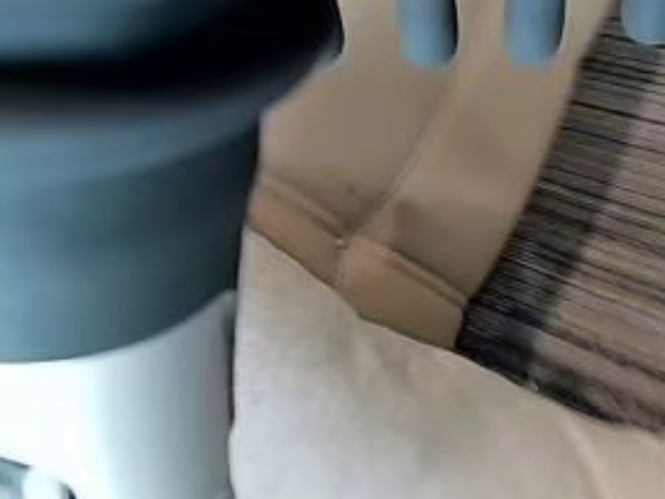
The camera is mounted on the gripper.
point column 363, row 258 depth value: 373mm
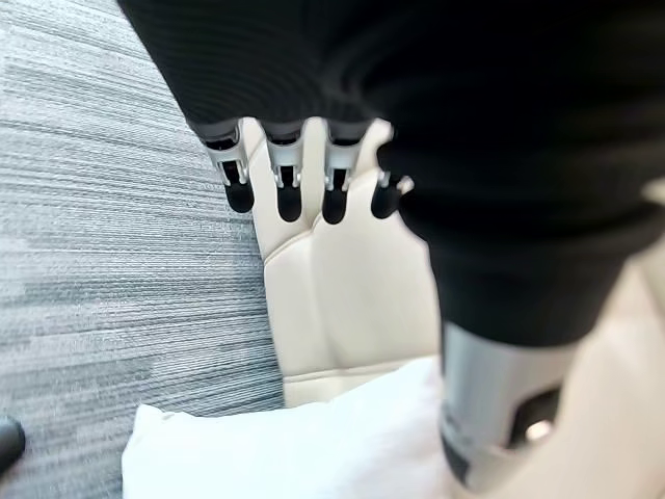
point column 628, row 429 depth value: 272mm
